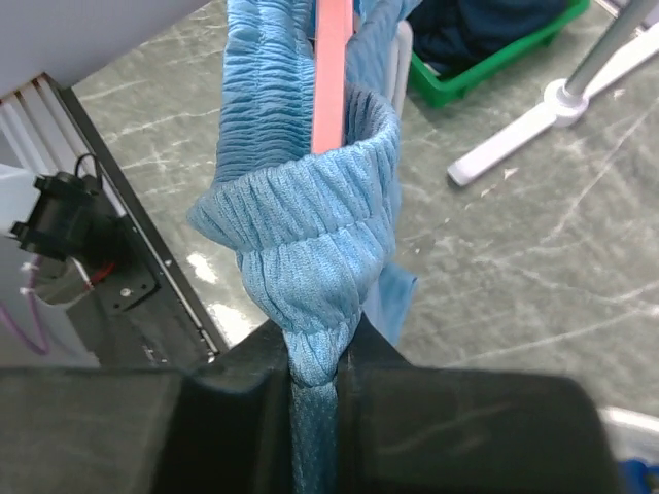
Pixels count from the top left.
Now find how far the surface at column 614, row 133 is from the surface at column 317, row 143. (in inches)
~23.2 inches
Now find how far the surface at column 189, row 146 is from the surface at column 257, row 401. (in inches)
~22.2 inches
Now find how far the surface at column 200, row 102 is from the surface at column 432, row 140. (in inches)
~13.3 inches
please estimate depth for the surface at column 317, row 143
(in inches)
~3.5 inches
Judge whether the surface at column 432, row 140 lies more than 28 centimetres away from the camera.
yes
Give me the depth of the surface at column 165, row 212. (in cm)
~54.1 centimetres
